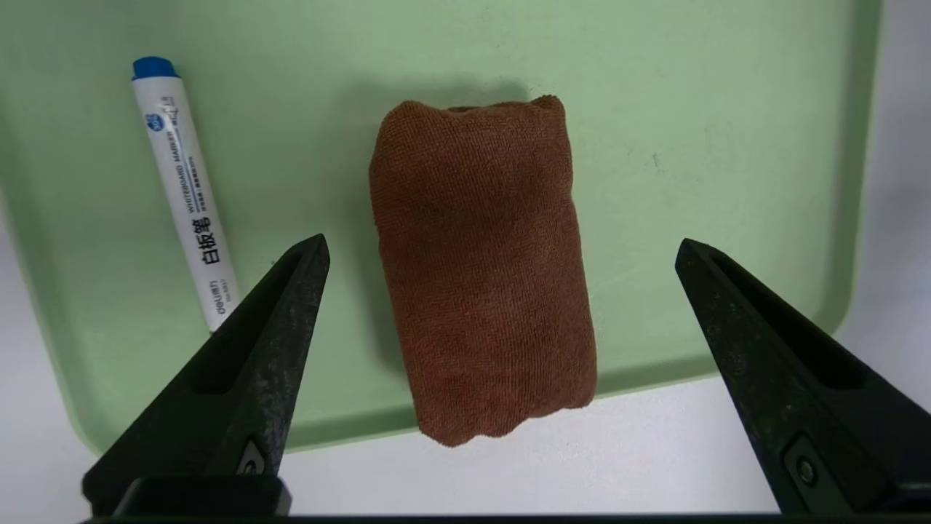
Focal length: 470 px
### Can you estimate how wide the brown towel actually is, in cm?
7.7 centimetres or so.

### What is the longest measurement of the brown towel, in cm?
I'd guess 12.5 centimetres.

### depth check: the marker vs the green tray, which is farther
The green tray is the more distant one.

